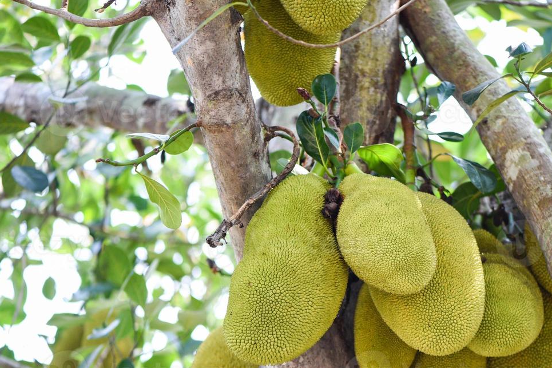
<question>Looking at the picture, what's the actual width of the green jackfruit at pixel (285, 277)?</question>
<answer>About 0.18 m.</answer>
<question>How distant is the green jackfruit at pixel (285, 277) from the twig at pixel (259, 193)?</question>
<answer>Approximately 0.19 m.</answer>
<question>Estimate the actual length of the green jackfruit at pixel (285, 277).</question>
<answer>0.32 m or so.</answer>
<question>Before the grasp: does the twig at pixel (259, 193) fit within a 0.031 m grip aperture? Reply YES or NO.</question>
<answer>YES</answer>
